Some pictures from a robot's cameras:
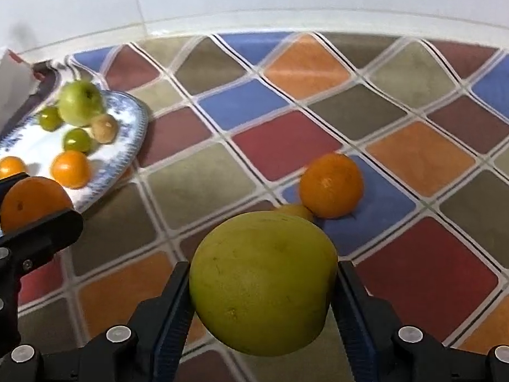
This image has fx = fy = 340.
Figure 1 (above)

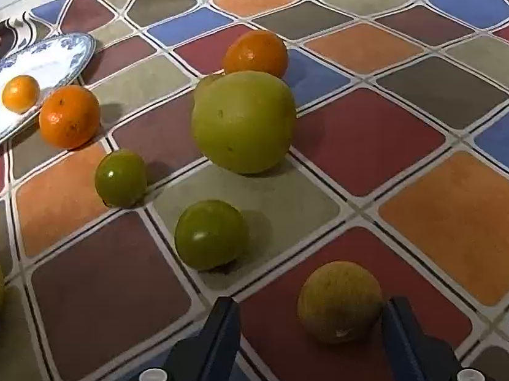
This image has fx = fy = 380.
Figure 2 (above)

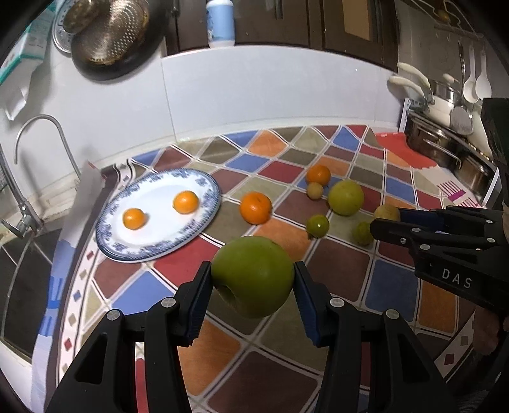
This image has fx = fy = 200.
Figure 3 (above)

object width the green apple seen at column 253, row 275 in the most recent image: 4.5 centimeters.
